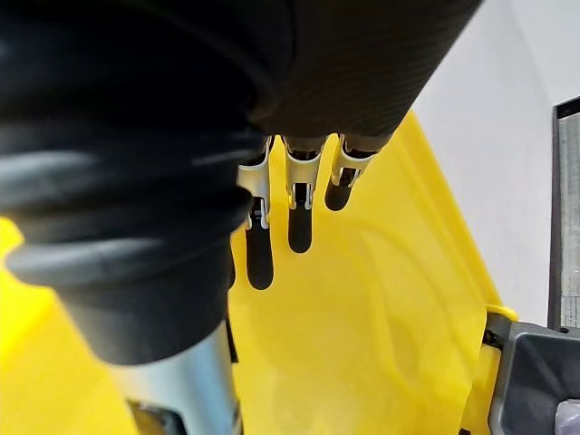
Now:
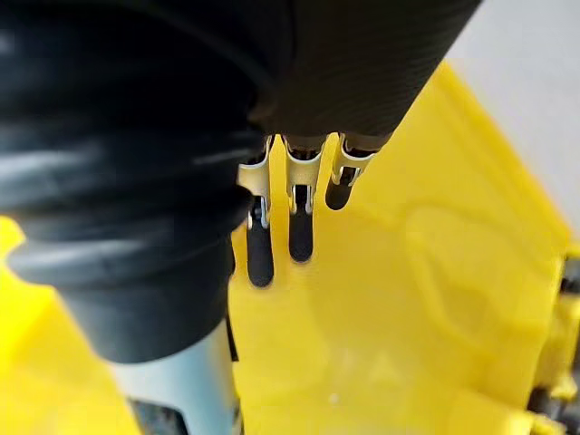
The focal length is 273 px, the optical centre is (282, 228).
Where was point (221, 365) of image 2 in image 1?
on the gripper
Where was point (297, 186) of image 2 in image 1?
on the gripper
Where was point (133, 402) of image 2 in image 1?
on the gripper
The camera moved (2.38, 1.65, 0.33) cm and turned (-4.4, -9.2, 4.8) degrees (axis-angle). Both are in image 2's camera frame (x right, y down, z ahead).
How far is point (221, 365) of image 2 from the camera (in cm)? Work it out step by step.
Match in image 1: it moves with the camera, so can't triangulate
Depth by eye: about 6.7 cm
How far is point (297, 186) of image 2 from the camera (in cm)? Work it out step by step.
Match in image 1: it moves with the camera, so can't triangulate
Depth by eye: about 13.4 cm
